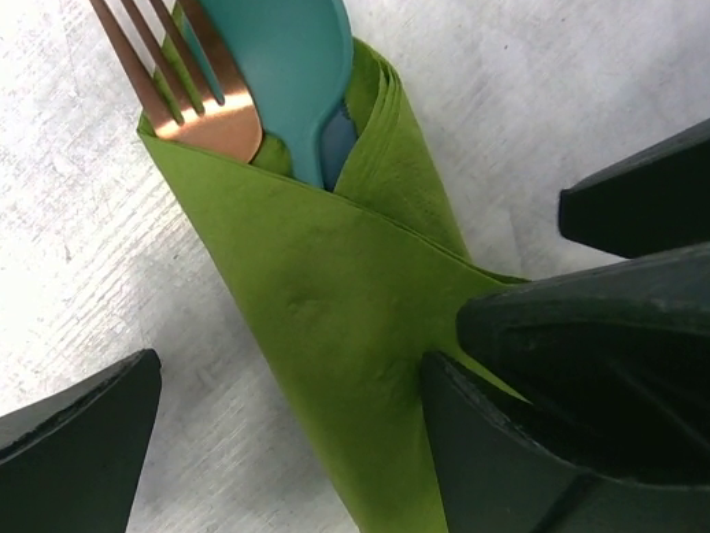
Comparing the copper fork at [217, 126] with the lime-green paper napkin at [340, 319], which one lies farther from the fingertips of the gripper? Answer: copper fork
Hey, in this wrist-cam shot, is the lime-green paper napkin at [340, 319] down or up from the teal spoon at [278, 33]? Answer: down
